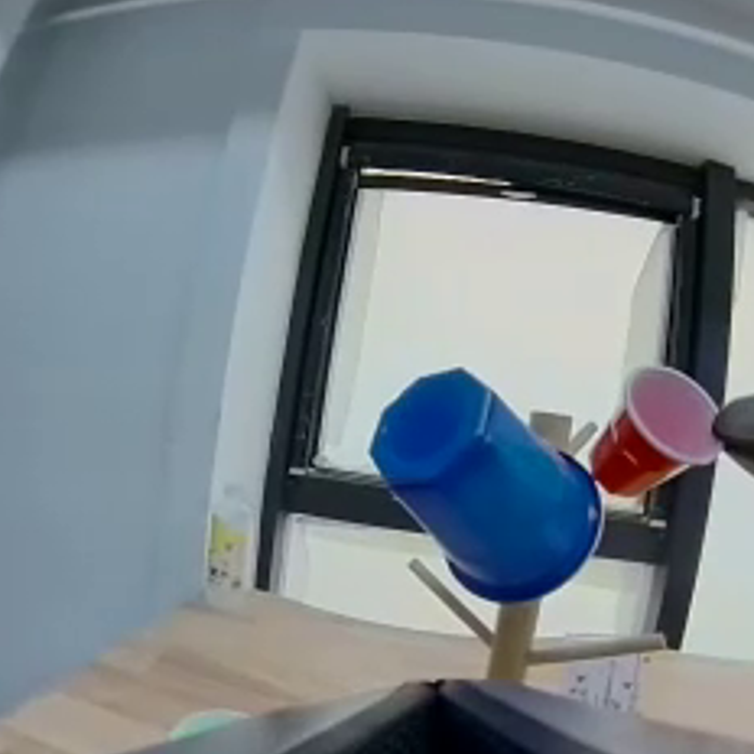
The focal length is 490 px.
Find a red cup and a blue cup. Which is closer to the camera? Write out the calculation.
Red cup: pixel (661, 427), depth: about 27.9 cm
Blue cup: pixel (505, 502), depth: about 15.5 cm
Depths: 15.5 < 27.9
Closer: blue cup
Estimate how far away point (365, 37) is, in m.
0.774
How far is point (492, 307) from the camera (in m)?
1.094
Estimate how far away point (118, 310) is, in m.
0.798
